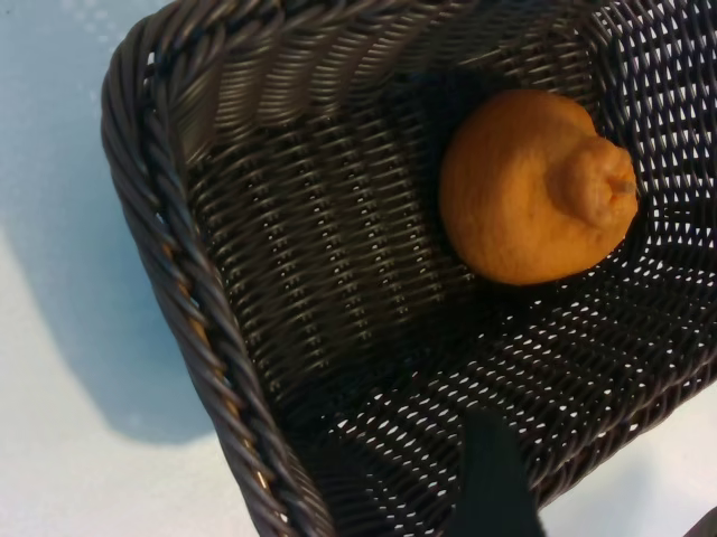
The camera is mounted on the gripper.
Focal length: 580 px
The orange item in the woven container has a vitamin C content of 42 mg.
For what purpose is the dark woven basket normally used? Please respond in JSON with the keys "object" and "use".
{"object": "basket", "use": "holding and carrying items"}
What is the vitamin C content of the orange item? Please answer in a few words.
42 mg
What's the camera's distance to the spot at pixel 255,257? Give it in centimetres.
17.5 cm
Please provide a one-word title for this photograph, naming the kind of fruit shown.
Citrus
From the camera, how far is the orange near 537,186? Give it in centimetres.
17.6 cm
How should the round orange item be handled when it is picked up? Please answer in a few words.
Grip gently to avoid bruising.
